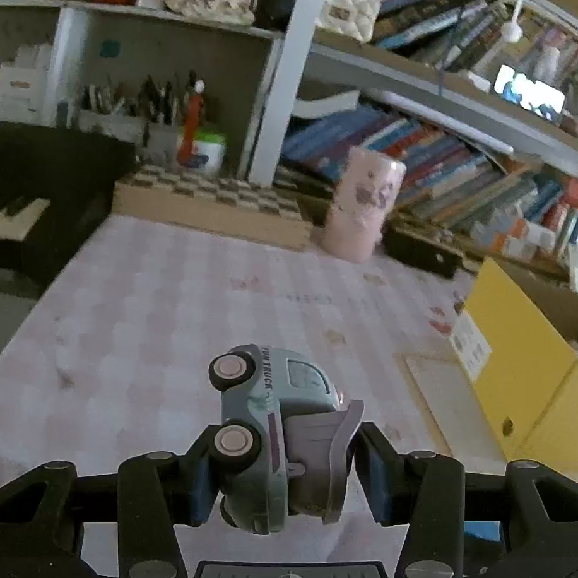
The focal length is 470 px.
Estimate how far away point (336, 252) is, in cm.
70.3
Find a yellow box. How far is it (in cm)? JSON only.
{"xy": [576, 390], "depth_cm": 33.5}
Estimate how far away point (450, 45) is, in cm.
74.2
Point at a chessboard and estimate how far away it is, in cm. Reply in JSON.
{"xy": [236, 208], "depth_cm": 63.6}
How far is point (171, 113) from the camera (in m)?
0.835
